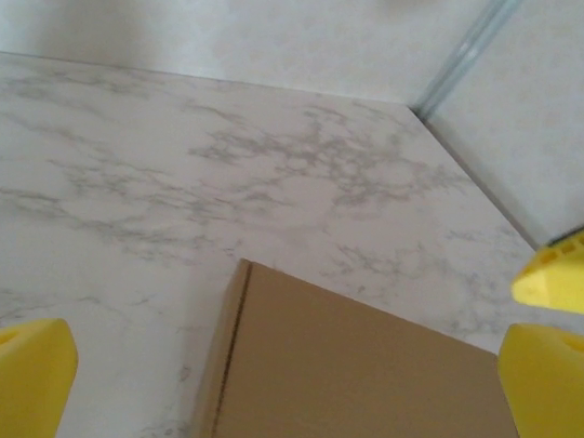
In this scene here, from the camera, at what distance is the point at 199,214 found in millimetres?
454

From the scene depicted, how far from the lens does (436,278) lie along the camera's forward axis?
55.9 centimetres

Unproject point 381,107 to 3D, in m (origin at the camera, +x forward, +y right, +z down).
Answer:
(0.854, 0.180, -0.225)

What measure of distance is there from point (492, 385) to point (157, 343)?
30.5 cm

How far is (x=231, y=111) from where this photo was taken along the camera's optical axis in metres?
0.612

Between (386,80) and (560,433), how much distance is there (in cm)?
82.5

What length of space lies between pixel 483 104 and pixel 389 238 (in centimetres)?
44.8

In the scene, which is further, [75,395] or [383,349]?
[383,349]

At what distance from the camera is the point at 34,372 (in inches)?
3.18

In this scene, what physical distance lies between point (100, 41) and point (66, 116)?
0.422 ft

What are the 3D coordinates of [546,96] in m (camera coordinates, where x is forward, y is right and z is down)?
(0.750, 0.451, -0.217)

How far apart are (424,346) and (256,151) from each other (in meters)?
0.324

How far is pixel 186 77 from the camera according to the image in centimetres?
61.9

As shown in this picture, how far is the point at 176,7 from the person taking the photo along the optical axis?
53.6 centimetres

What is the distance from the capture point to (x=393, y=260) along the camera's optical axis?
544 millimetres

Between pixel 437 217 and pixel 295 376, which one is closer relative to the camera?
pixel 295 376

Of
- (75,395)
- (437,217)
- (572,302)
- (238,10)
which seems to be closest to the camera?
(572,302)

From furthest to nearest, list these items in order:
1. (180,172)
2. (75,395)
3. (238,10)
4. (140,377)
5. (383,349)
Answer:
(238,10)
(180,172)
(383,349)
(140,377)
(75,395)

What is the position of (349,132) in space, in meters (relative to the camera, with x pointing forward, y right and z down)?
(0.725, 0.099, -0.148)

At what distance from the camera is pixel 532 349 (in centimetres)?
8.4

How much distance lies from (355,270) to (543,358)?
0.422 metres

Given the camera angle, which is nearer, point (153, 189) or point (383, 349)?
point (383, 349)

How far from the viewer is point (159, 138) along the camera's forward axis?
1.659ft
